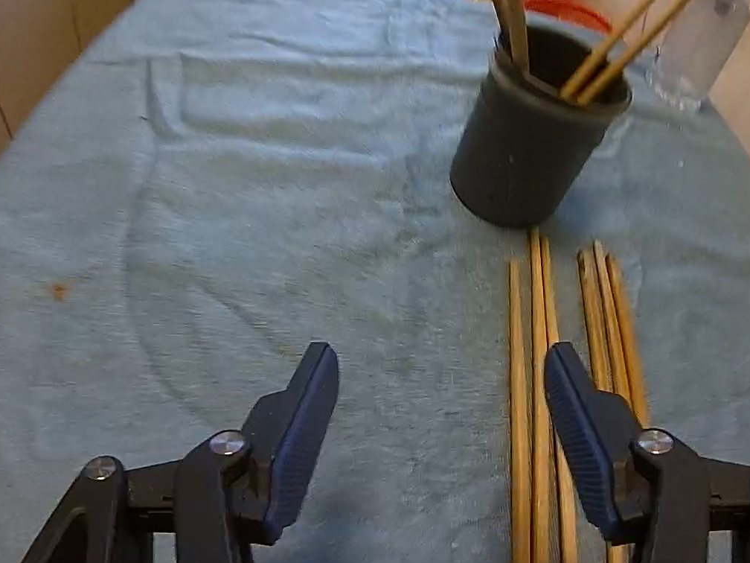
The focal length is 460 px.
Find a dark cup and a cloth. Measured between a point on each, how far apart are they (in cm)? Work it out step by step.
Dark cup: at (525, 142), depth ≈ 23.2 cm
Cloth: at (228, 190), depth ≈ 24.7 cm
Difference in the image plane ≈ 17.0 cm
Depth difference = 24.7 - 23.2 = 1.5 cm
Distance = sqrt(difference in the image plane^2 + depth difference^2) = sqrt(17.0^2 + 1.5^2) = 17.1 cm
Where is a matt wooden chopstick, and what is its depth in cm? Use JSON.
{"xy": [566, 509], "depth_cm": 17.5}
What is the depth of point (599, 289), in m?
0.267
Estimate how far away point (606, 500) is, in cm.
6.7
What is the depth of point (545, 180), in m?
0.251
